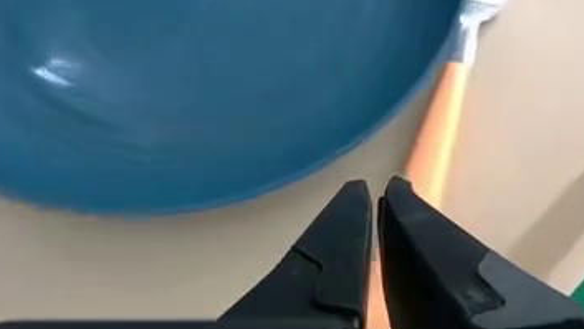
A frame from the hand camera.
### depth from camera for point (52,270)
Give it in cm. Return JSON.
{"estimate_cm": 20.7}

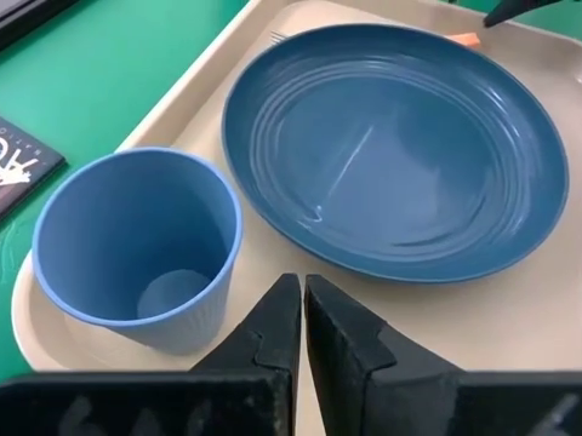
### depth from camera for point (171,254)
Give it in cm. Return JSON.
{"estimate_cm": 25.8}

